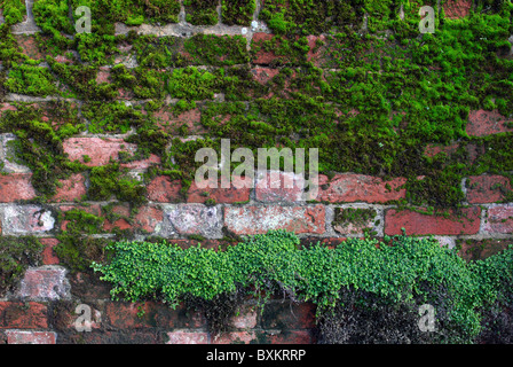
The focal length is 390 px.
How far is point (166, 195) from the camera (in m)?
0.842
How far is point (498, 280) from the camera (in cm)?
85.0
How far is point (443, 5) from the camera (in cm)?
82.4
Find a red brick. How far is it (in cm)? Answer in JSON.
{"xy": [275, 219], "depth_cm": 85.6}
